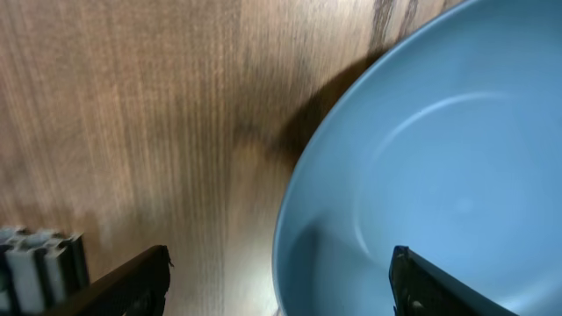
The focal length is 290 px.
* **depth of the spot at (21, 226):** 160 millimetres
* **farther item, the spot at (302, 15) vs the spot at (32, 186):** the spot at (32, 186)
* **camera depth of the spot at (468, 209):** 152 millimetres
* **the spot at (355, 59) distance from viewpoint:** 128 millimetres
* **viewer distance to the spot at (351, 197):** 144 millimetres
